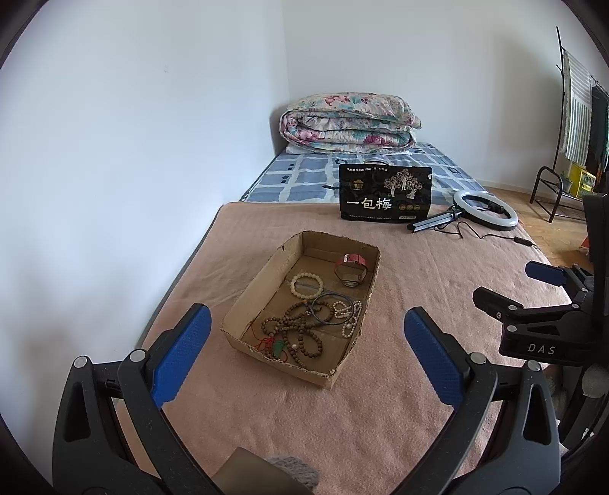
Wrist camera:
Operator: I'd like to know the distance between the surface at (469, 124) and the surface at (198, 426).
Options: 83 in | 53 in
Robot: 83 in
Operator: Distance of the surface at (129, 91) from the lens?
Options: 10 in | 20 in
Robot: 10 in
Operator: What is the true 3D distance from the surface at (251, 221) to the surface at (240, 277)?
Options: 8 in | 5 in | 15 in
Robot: 8 in
